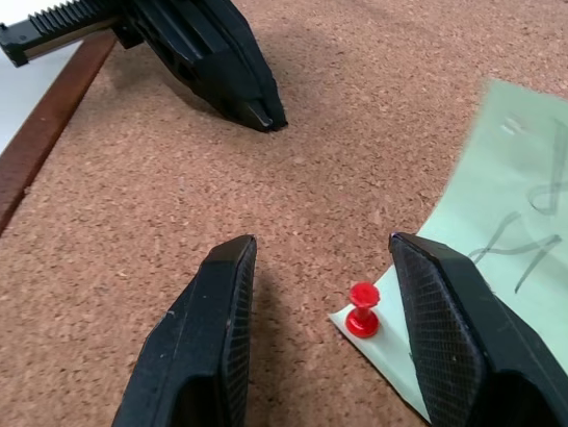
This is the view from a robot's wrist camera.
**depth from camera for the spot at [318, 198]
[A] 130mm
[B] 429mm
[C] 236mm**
A

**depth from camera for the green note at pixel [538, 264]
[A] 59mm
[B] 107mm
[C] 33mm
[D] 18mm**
B

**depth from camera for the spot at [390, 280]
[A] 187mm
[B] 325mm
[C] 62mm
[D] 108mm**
D

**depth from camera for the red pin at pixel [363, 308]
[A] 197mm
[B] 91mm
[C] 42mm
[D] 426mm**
B

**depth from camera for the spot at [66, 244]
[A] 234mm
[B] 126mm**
B

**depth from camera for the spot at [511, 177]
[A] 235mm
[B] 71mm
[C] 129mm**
C

